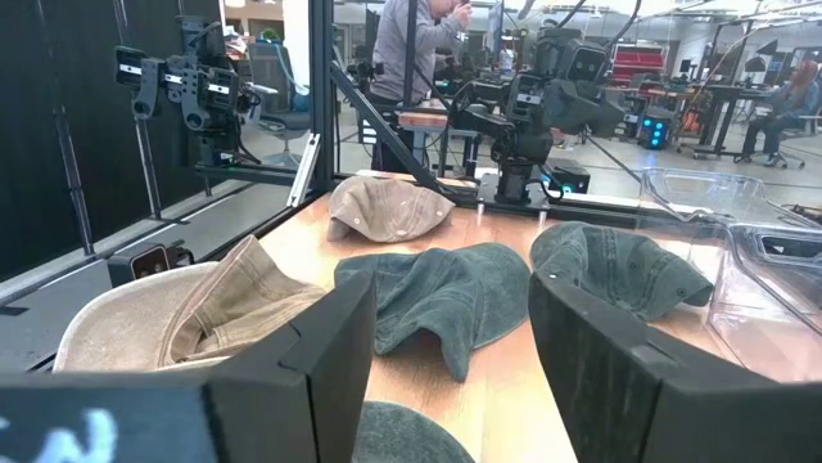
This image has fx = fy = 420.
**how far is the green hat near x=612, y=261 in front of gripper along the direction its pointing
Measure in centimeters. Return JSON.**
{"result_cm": 34.9}

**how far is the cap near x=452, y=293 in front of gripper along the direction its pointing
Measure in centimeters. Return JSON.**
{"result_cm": 24.1}

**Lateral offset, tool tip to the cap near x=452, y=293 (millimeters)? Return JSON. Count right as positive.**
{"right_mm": 28}

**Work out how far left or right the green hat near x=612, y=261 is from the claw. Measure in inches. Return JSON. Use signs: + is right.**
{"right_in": 8.9}

